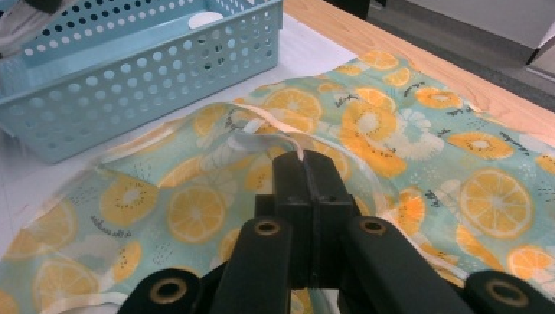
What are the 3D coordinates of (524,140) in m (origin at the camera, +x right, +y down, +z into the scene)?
(0.195, -0.013, 0.250)

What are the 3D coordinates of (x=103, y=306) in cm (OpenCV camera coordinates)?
(-11.9, 10.2, 20.9)

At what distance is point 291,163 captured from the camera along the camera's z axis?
0.114m

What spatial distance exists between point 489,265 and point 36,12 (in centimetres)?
33.7

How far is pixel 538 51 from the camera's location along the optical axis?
134.2 cm

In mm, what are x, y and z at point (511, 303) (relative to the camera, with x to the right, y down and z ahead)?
(40, 25, 54)

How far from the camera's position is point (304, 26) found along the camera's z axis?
17.39 inches

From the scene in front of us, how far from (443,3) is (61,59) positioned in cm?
168.7

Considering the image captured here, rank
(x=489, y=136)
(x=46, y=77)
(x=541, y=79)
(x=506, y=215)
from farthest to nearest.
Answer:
1. (x=541, y=79)
2. (x=46, y=77)
3. (x=489, y=136)
4. (x=506, y=215)

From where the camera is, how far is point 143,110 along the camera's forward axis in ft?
1.020

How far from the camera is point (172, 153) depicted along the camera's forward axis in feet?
0.817

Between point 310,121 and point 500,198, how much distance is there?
0.494 ft

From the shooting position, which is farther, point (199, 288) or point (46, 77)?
point (46, 77)

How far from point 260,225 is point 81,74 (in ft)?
0.837

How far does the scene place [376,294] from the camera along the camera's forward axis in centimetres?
5.7

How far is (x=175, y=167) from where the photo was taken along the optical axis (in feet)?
0.809

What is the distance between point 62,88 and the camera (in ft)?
0.835

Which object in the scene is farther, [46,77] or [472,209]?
[46,77]

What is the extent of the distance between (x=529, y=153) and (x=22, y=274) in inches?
14.79

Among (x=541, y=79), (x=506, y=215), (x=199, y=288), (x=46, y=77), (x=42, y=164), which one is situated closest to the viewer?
(x=199, y=288)

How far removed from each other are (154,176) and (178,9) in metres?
0.321

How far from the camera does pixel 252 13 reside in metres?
0.307

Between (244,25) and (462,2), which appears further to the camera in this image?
(462,2)
